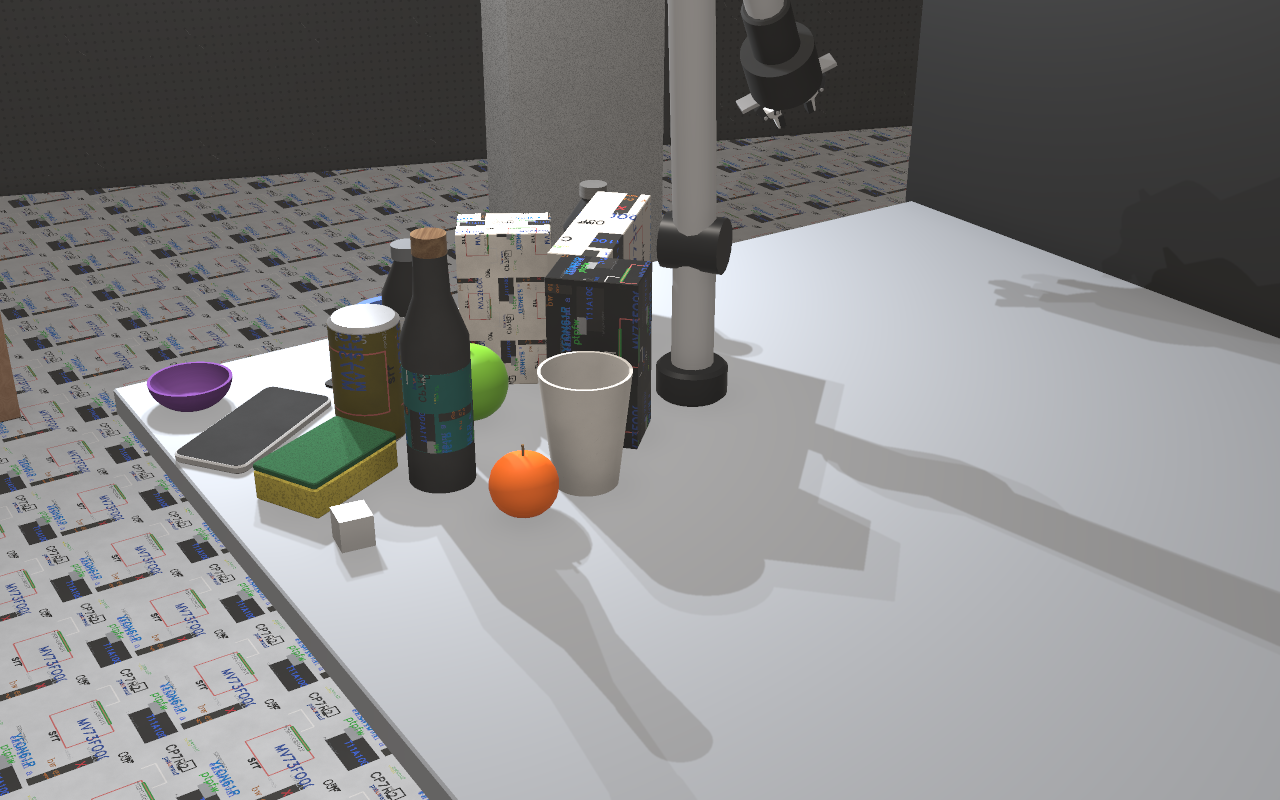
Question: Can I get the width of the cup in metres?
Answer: 0.07 m, roughly.

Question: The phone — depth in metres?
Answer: That's 1.38 m.

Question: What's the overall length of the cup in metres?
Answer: Roughly 0.13 m.

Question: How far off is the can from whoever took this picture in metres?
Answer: Looks like 1.32 m.

